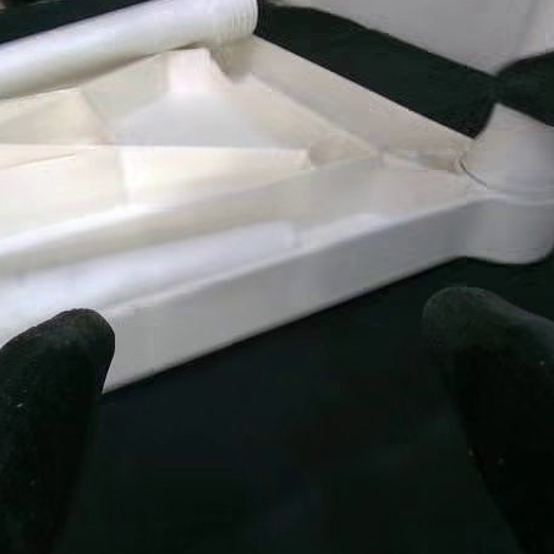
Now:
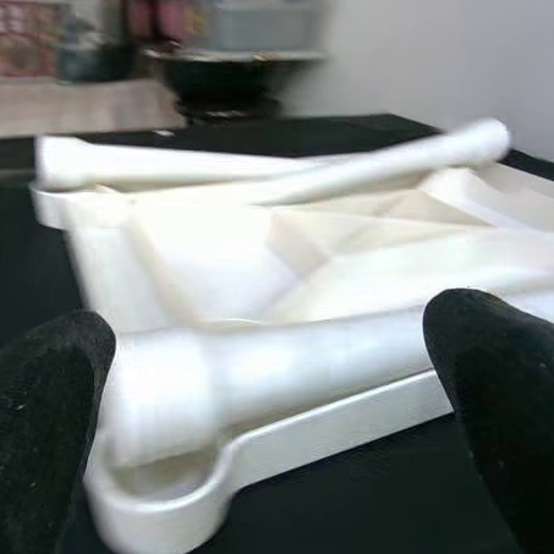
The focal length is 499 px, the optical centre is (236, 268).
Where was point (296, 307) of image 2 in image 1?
out of view
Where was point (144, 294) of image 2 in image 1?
out of view
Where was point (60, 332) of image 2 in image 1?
on the gripper
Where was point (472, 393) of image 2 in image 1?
on the gripper
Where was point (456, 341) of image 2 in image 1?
on the gripper
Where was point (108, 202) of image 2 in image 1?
out of view
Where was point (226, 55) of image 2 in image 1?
out of view
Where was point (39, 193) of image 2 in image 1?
out of view
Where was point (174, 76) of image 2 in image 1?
out of view
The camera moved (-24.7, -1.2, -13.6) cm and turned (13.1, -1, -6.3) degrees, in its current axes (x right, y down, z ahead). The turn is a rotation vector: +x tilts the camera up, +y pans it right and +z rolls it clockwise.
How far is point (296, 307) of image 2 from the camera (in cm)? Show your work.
Same point in image 1: out of view, so can't triangulate
Depth by eye ≈ 31.6 cm
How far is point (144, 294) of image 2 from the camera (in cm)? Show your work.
Same point in image 1: out of view, so can't triangulate
Depth by eye ≈ 31.1 cm
